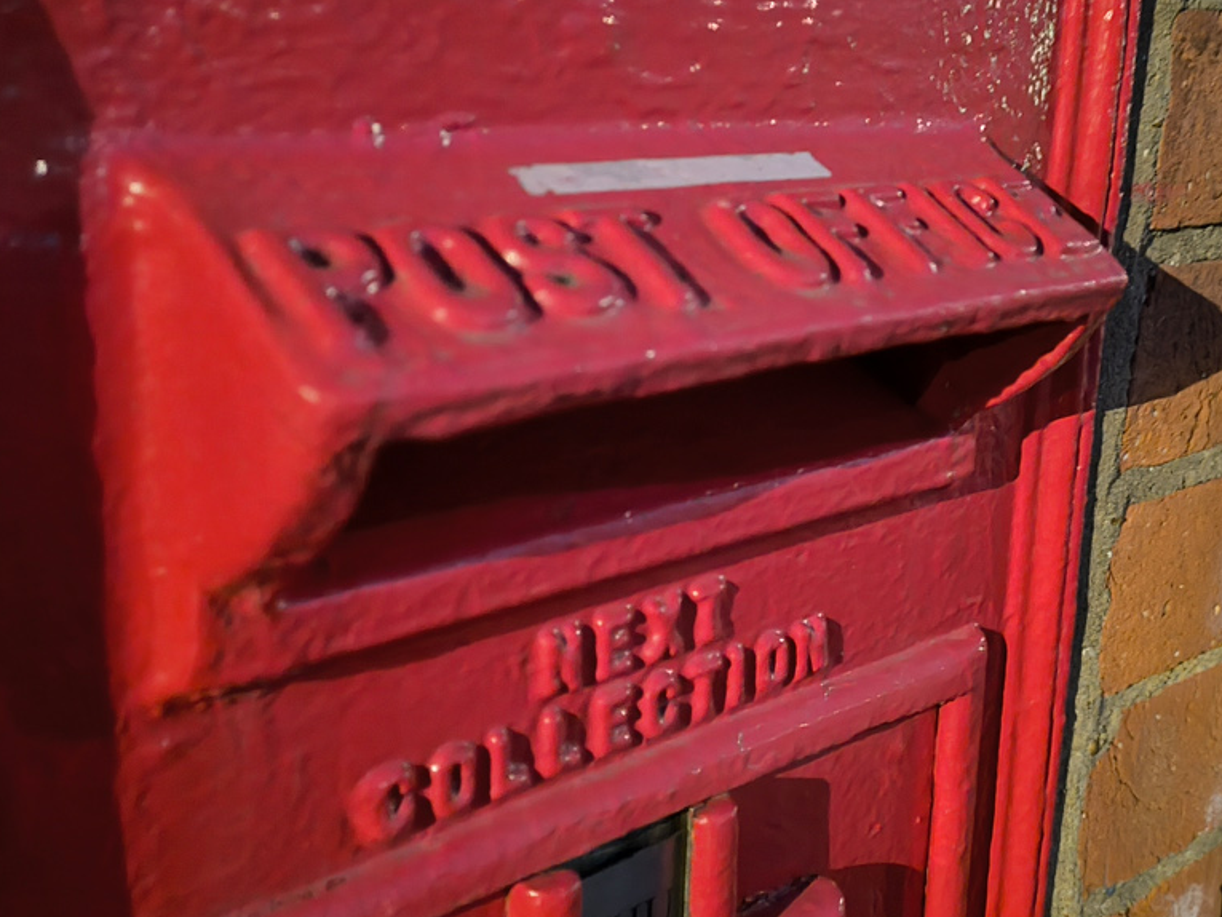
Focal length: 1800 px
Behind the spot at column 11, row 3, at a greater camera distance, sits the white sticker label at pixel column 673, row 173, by 73 millimetres.
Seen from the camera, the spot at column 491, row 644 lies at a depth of 406 millimetres.
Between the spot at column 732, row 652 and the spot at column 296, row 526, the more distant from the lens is the spot at column 732, row 652.
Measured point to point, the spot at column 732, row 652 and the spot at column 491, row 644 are 76 millimetres apart.
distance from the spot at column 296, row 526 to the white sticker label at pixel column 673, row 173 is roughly 126 millimetres
